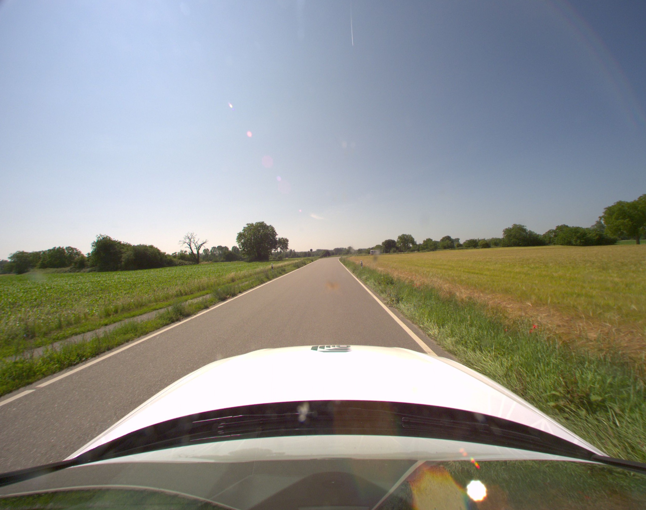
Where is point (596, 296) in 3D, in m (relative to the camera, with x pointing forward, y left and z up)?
(6.80, -7.56, -1.18)

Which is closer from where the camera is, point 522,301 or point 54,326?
point 522,301

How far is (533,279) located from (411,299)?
30.1ft

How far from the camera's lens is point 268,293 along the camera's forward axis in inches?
412

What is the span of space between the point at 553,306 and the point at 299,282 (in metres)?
10.8

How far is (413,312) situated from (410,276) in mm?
7590

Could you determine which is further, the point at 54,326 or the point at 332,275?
the point at 332,275

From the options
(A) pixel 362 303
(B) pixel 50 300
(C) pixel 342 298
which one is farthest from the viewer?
(B) pixel 50 300

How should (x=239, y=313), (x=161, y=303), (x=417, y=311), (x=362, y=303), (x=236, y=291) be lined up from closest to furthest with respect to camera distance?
(x=417, y=311) < (x=239, y=313) < (x=362, y=303) < (x=236, y=291) < (x=161, y=303)

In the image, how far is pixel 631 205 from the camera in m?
72.3

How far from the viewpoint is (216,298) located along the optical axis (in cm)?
891

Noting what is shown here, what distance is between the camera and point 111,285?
24.7m

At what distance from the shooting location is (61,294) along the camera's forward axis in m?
19.6

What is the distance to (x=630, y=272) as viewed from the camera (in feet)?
37.0

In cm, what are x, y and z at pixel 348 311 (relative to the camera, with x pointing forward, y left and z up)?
(649, -57, -154)

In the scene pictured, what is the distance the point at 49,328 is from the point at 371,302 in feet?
33.4

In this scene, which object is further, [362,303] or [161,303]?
[161,303]

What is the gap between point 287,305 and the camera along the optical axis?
7557mm

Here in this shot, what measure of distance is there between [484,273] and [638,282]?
6.58 metres

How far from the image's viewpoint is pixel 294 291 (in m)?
10.5

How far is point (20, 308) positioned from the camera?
14.7 meters

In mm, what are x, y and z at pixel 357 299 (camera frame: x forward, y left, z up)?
(8216, -1016, -1547)

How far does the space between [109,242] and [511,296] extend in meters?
93.7
